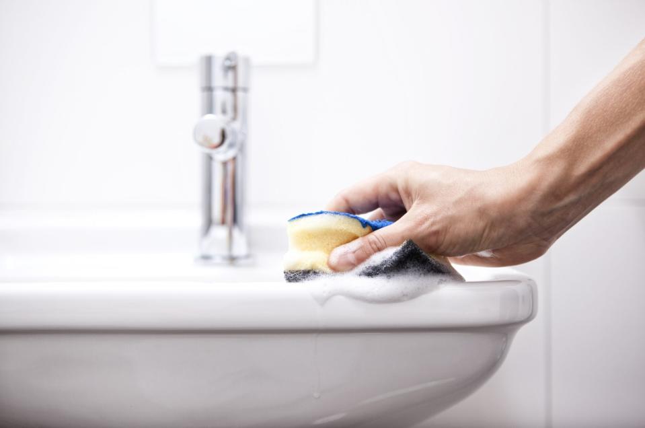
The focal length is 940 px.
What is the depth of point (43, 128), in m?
0.81
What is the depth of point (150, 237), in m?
0.76
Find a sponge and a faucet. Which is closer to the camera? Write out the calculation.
Sponge: pixel (345, 231), depth ≈ 50.7 cm
Faucet: pixel (223, 157), depth ≈ 70.7 cm
Depths: 50.7 < 70.7
Closer to the camera: sponge
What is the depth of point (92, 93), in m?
0.80
